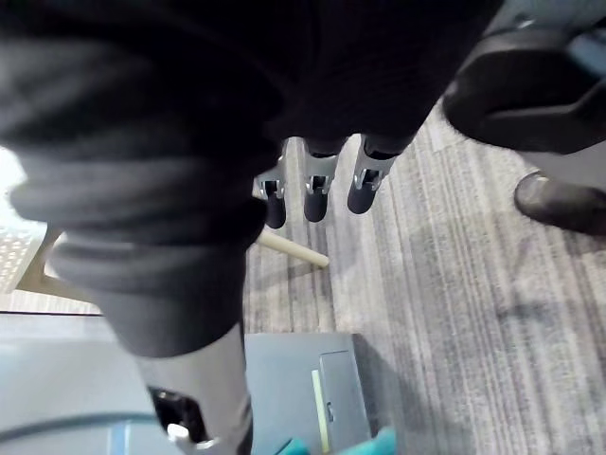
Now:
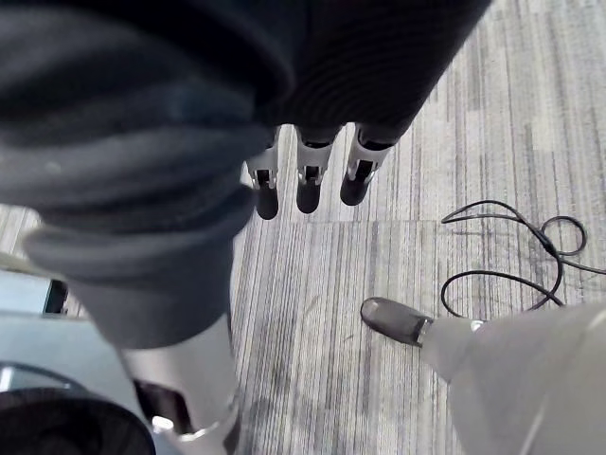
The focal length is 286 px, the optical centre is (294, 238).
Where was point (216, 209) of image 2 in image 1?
on the gripper
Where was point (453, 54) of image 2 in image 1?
on the gripper
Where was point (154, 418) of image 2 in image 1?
on the gripper
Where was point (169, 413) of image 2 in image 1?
on the gripper
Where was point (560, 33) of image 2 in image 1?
out of view
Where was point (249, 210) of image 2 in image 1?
on the gripper
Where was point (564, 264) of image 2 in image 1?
out of view
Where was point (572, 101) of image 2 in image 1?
out of view
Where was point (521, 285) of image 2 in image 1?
out of view
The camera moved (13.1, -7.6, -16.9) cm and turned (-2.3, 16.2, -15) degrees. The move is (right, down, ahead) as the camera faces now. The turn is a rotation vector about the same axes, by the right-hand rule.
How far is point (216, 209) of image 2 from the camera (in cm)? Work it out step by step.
Same point in image 1: it moves with the camera, so can't triangulate
Estimated depth ~ 6.1 cm
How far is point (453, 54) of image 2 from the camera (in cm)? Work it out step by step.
Same point in image 1: it moves with the camera, so can't triangulate
Estimated depth ~ 6.7 cm
